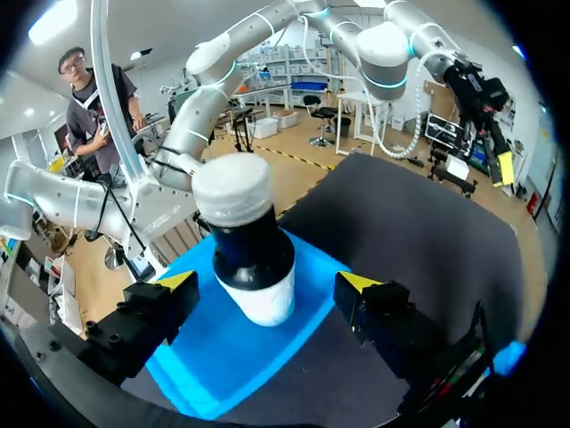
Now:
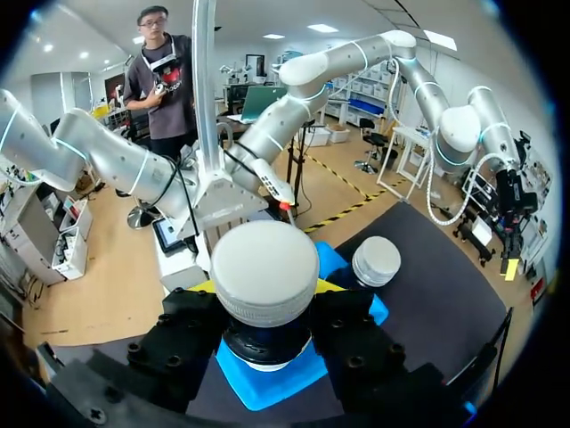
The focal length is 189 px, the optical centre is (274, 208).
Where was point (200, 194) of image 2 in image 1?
[133, 207]
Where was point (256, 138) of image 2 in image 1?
[177, 136]
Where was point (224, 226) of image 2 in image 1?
[171, 233]
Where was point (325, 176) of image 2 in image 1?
[282, 163]
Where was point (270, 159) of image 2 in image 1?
[194, 152]
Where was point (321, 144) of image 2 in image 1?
[273, 134]
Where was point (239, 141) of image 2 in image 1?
[162, 145]
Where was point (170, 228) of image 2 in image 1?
[139, 256]
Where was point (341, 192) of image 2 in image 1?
[301, 172]
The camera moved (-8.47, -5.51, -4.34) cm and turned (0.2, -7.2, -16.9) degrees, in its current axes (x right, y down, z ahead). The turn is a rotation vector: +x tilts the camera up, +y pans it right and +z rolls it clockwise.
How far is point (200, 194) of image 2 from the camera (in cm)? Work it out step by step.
Match in image 1: (133, 207)
Lens distortion: too large to triangulate
Depth by eye ≈ 41.7 cm
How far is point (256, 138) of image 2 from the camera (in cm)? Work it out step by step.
Match in image 1: (177, 136)
Lens distortion: too large to triangulate
Depth by eye ≈ 48.4 cm
